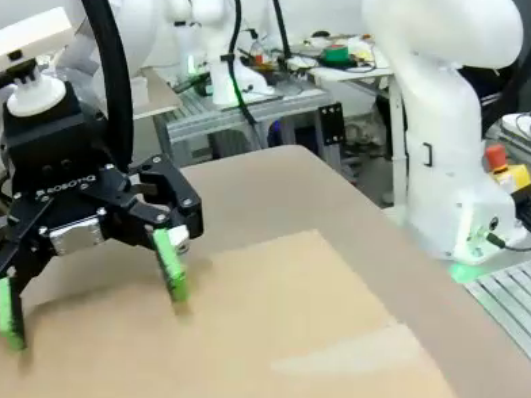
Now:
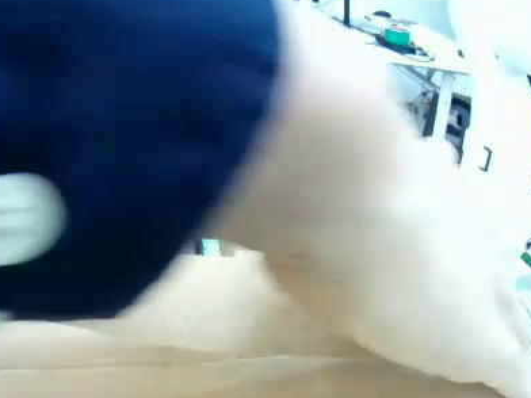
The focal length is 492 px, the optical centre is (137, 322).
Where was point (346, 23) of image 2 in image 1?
[286, 52]
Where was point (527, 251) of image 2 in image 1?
[492, 231]
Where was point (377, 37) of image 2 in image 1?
[317, 59]
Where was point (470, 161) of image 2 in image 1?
[415, 161]
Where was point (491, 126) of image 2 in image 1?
[425, 122]
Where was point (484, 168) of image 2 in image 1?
[428, 164]
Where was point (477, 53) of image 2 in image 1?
[396, 53]
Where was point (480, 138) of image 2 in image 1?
[418, 136]
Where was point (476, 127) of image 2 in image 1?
[412, 127]
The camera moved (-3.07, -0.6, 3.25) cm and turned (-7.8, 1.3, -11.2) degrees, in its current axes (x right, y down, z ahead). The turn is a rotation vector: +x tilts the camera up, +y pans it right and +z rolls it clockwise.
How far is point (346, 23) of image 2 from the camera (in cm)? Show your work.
In image 1: (286, 52)
Lens distortion: too large to triangulate
Depth ≈ 166.0 cm
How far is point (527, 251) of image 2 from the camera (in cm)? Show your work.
In image 1: (492, 231)
Lens distortion: too large to triangulate
Depth ≈ 54.6 cm
